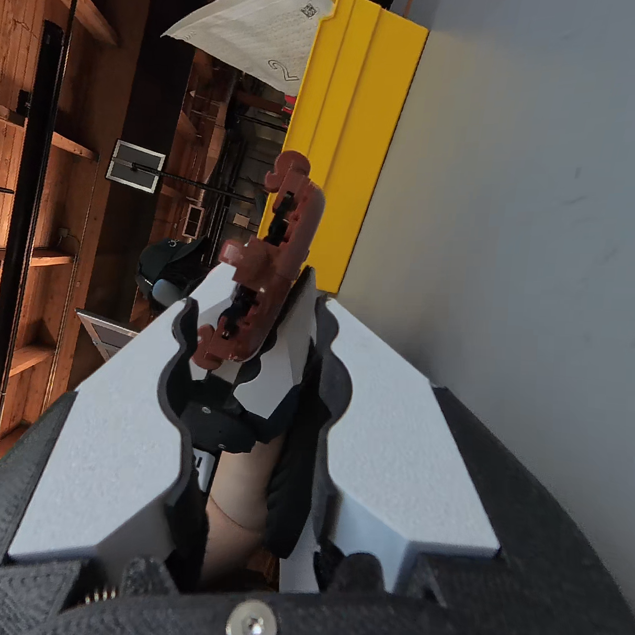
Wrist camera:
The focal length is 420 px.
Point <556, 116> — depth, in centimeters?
Looks like 15.9 centimeters.
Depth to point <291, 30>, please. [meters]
I'd estimate 0.435 meters.
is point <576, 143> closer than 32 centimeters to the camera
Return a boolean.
True
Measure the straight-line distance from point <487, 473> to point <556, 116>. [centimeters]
~13.3 centimeters
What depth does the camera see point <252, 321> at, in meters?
Roughly 0.147 meters.
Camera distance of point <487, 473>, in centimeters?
The camera is 7.8 centimeters from point <487, 473>.
